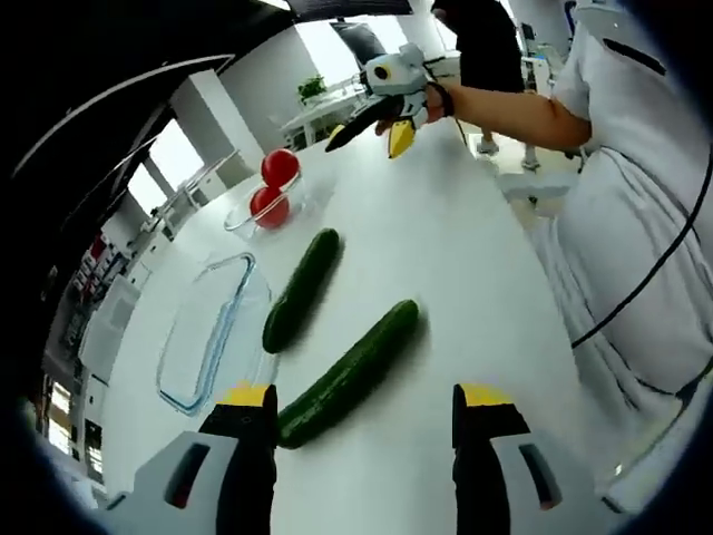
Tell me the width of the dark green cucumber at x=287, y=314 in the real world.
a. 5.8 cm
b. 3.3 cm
b. 3.3 cm
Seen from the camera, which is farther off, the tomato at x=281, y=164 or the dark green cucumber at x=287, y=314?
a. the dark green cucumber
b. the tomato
b. the tomato
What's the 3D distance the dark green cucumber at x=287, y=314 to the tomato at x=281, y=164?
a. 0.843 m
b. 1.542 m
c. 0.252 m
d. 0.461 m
c. 0.252 m
